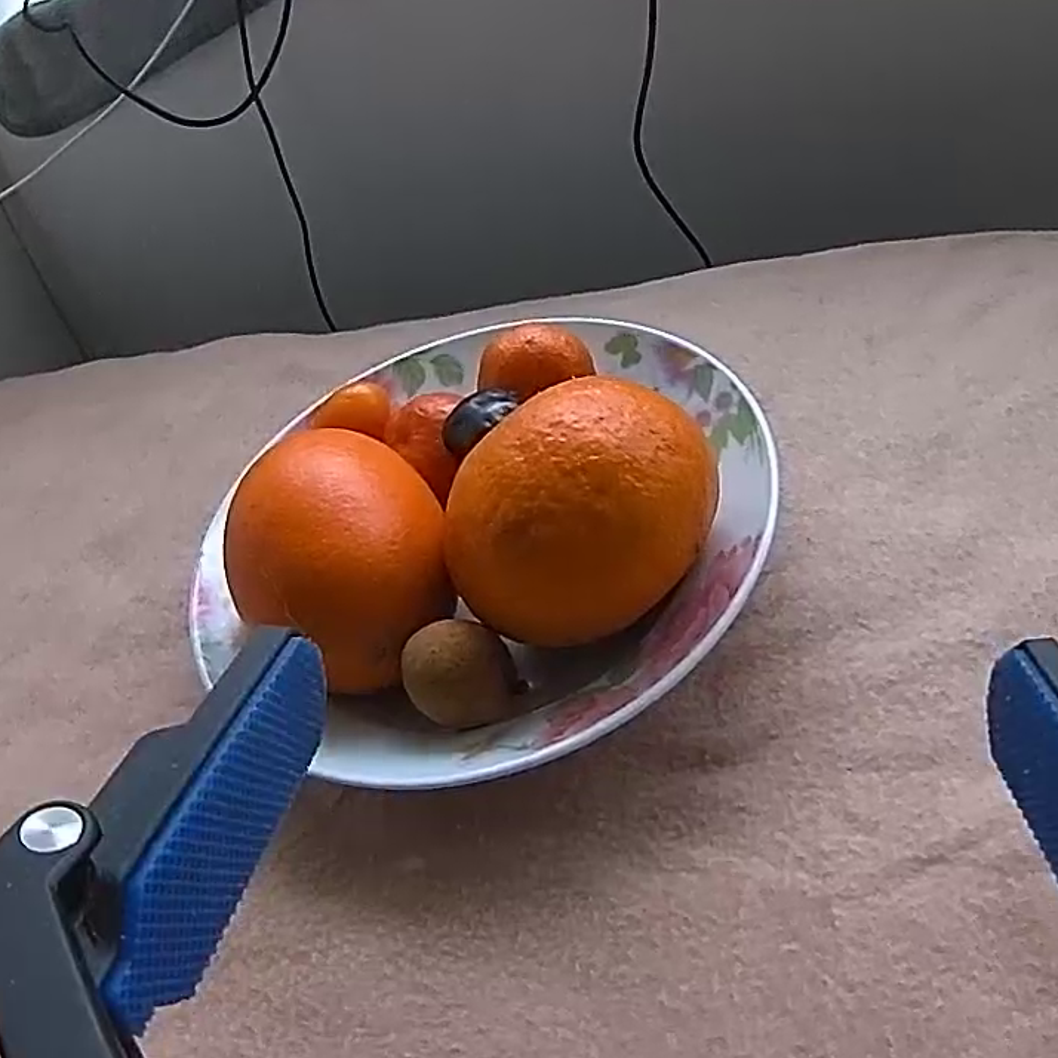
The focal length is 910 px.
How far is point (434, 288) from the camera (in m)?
0.56
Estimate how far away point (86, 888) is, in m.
0.06
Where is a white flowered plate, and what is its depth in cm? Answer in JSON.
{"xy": [581, 692], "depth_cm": 21.3}
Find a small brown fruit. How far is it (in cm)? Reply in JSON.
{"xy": [458, 666], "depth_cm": 20.4}
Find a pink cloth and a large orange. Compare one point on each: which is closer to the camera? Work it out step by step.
Pink cloth: pixel (704, 1048), depth: about 15.1 cm
Large orange: pixel (581, 511), depth: about 19.6 cm
Comparison: 15.1 < 19.6
Closer to the camera: pink cloth
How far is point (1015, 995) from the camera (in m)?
0.14
